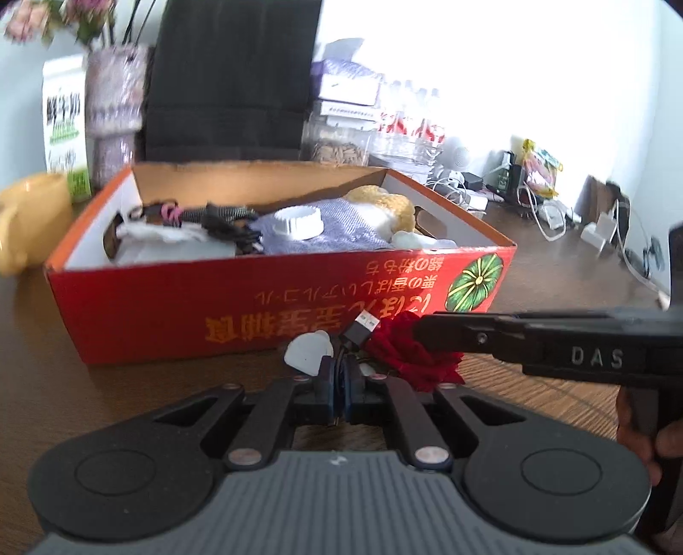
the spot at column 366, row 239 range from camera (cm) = 24.4
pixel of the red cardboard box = column 256, row 308
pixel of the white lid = column 297, row 219
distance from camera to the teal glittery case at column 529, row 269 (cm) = not visible
